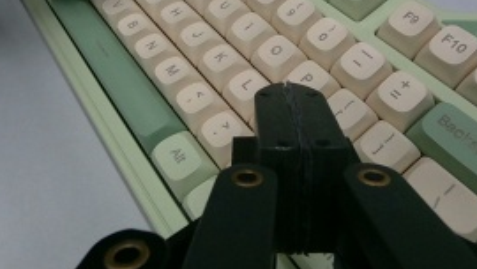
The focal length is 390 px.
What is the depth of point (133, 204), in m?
0.159
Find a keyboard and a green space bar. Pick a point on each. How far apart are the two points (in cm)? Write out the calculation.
Keyboard: at (237, 7), depth ~ 17.4 cm
Green space bar: at (152, 121), depth ~ 14.9 cm
Offset across the image ~ 5.8 cm
Depth offset = 17.4 - 14.9 = 2.5 cm
Straight-line distance = sqrt(offset across the image**2 + depth offset**2) = sqrt(5.8**2 + 2.5**2) = 6.3 cm
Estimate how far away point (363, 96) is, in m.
0.142
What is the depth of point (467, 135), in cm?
12.1
